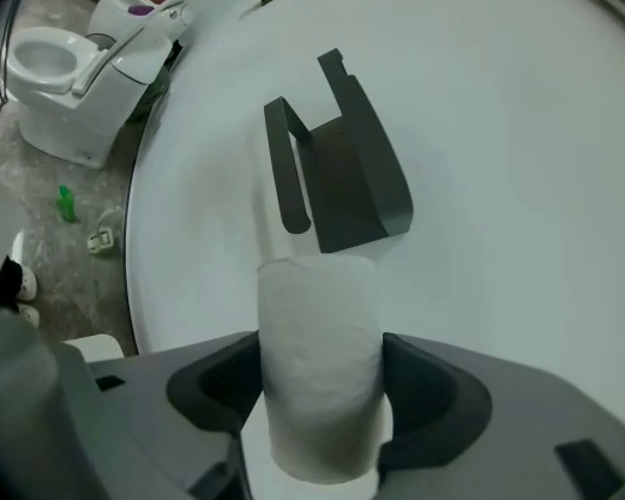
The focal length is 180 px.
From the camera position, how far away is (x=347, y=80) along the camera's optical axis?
101mm

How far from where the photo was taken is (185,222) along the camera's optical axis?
36.6 cm

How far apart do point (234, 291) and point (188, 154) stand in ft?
1.28

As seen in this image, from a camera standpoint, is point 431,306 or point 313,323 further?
point 431,306

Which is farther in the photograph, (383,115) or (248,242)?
(248,242)

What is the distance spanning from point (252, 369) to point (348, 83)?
0.611 feet

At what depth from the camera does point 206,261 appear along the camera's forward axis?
12.31 inches

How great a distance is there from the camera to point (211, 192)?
321 millimetres

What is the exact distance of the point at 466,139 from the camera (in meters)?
0.13

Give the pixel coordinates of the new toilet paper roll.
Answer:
[320, 368]

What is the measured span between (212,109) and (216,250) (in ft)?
1.23

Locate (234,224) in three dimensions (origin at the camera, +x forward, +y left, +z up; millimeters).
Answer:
(281, 126, 40)

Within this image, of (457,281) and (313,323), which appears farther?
(457,281)

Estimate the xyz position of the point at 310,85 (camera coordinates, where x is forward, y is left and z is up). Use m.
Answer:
(0.230, 0.010, 0.264)

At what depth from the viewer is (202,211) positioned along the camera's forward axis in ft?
1.09

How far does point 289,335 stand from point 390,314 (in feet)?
0.42

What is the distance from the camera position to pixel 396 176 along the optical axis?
0.09 meters

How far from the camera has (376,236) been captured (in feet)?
0.55
